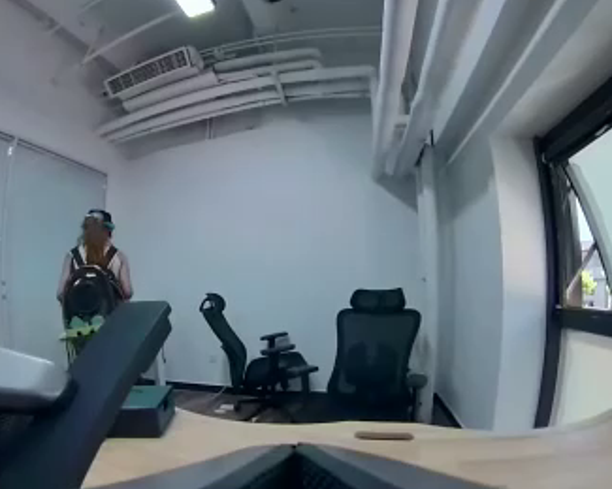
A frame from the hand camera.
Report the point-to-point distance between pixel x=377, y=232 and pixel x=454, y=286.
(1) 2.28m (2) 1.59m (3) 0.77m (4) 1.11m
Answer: (3) 0.77m
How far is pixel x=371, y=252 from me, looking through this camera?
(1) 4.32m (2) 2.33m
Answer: (2) 2.33m
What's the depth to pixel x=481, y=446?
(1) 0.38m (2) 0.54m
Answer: (1) 0.38m
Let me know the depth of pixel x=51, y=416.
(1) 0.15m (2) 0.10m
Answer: (2) 0.10m
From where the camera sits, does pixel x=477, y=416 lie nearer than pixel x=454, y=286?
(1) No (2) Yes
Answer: (2) Yes
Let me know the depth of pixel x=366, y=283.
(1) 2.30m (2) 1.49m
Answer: (1) 2.30m
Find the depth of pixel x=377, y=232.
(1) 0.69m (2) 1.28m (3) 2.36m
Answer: (3) 2.36m
